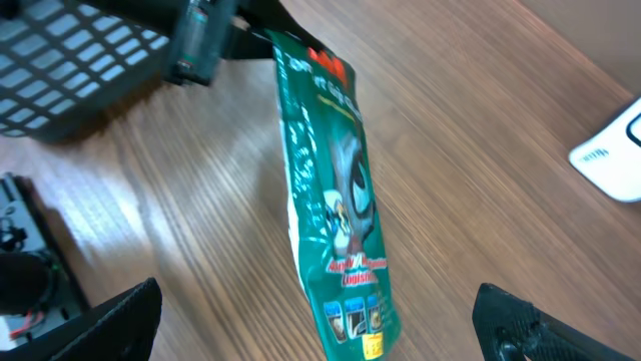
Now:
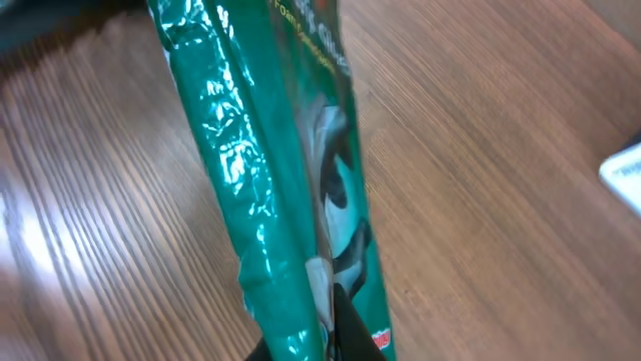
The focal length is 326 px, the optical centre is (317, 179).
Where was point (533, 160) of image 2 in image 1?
[519, 153]
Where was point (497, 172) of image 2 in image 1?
[492, 163]
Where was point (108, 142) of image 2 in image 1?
[204, 152]
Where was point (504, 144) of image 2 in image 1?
[496, 142]
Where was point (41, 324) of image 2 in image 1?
[172, 280]
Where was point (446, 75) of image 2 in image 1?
[450, 92]
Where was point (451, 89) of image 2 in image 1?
[454, 103]
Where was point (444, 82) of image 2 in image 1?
[449, 97]
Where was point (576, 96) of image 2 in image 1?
[551, 103]
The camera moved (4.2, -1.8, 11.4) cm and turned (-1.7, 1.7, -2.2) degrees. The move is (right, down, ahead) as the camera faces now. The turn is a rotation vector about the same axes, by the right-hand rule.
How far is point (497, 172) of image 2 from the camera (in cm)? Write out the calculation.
Match in image 1: (492, 163)
Lens distortion: small
Corrected for the turn = (492, 163) rotated by (1.7, -1.7, 2.2) degrees = (481, 160)
Parallax in x = 481 - 497 = -16 px
Pixels from centre = 481 - 317 = 164 px
Depth = (focal length * move right - pixels from centre * move ahead) / parallax = (326 * 4.2 - 164 * 11.4) / (-16) = (1369.2 - 1869.6) / (-16) = -500.4 / (-16) = 31.3 cm
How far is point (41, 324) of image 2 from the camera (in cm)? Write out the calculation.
Match in image 1: (172, 280)
Lens distortion: small
Corrected for the turn = (172, 280) rotated by (1.7, -1.7, 2.2) degrees = (158, 265)
Parallax in x = 158 - 41 = 117 px
Pixels from centre = 158 - 317 = -159 px
Depth = (focal length * move right - pixels from centre * move ahead) / parallax = (326 * 4.2 - (-159) * 11.4) / 117 = (1369.2 - (-1812.6)) / 117 = 3181.8 / 117 = 27.2 cm
